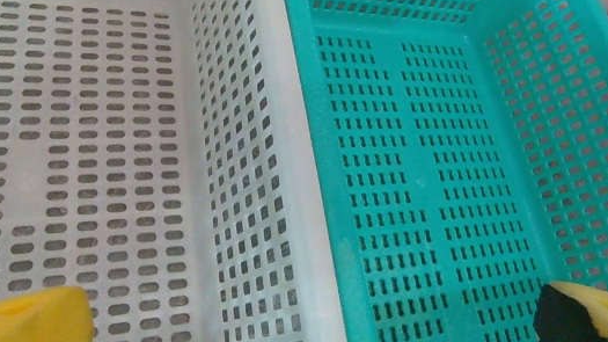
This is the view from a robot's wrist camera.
Q1. Was the camera aimed too far left to have the white basket at (126,155) centred?
A1. No

Q2. If you push the white basket at (126,155) toward the centre of the photo, on which side of it are you, left or right?
A2. Left

